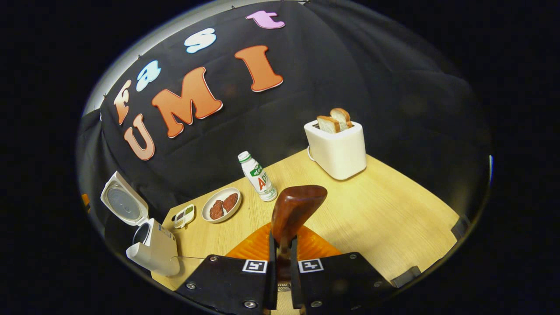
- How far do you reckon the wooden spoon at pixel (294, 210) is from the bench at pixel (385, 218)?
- 0.294 meters
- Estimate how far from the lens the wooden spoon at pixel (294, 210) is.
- Roughly 0.077 meters.
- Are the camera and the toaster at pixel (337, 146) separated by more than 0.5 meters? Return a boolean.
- false
